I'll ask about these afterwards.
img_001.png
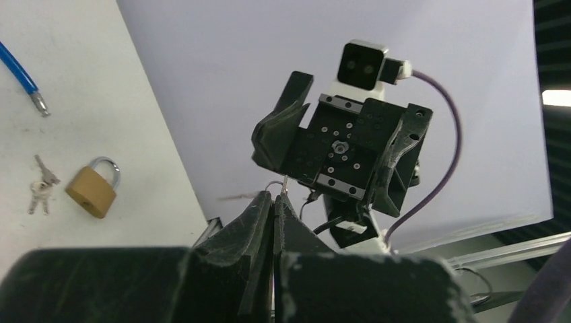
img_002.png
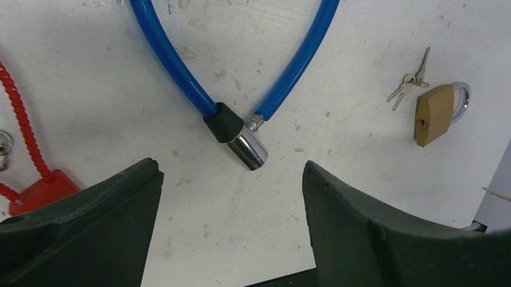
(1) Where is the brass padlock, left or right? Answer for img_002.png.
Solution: right
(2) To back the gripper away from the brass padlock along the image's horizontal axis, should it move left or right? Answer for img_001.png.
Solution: right
